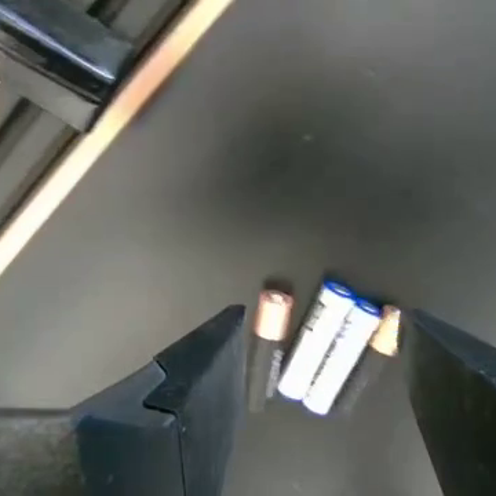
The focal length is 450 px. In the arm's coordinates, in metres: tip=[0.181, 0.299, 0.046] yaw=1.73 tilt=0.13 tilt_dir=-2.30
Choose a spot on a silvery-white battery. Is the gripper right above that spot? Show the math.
Silvery-white battery: at (332, 303)
Spot straight below the gripper: (324, 286)
Error right in the image ~ 0.003 m
Error up in the image ~ -0.006 m
Image right, in the arm's axes = (cos(yaw), sin(yaw)) = (cos(1.73), sin(1.73)) = (-0.159, 0.987)
Image up, in the arm's axes = (-sin(yaw), cos(yaw)) = (-0.987, -0.159)
Move = error right * image right + error up * image up = 0.003 * (-0.159, 0.987) + (-0.006) * (-0.987, -0.159) = (0.005, 0.004) m
Target = tip + move = (0.181, 0.299) + (0.005, 0.004) = (0.186, 0.303) m
Length of the move = sqrt(0.005**2 + 0.004**2) = 0.006 m
Lined up (within 0.02 m)? 0.006 < 0.02, so yes
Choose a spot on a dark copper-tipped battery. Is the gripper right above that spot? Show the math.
Dark copper-tipped battery: at (274, 302)
Spot straight below the gripper: (324, 286)
Error right in the image ~ -0.016 m
Error up in the image ~ -0.006 m
Image right, in the arm's axes = (cos(yaw), sin(yaw)) = (cos(1.73), sin(1.73)) = (-0.159, 0.987)
Image up, in the arm's axes = (-sin(yaw), cos(yaw)) = (-0.987, -0.159)
Move = error right * image right + error up * image up = -0.016 * (-0.159, 0.987) + (-0.006) * (-0.987, -0.159) = (0.008, -0.015) m
Target = tip + move = (0.181, 0.299) + (0.008, -0.015) = (0.189, 0.284) m
Length of the move = sqrt(0.008**2 + (-0.015)**2) = 0.017 m
Lined up (within 0.02 m)? 0.017 < 0.02, so yes
